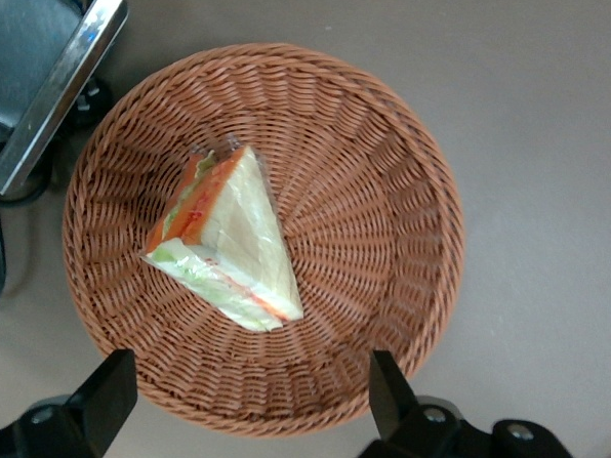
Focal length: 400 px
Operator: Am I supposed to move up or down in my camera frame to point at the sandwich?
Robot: Up
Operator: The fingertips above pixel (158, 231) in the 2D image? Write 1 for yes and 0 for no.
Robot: 0
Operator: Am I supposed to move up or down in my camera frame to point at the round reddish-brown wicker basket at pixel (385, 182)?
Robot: Up
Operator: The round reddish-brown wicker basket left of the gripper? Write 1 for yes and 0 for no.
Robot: 0
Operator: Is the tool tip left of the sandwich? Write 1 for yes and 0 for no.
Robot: 0
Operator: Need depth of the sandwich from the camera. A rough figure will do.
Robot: About 9 inches
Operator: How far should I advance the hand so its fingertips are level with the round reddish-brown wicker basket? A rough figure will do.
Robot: About 6 inches
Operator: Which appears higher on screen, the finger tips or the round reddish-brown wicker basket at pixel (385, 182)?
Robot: The round reddish-brown wicker basket at pixel (385, 182)
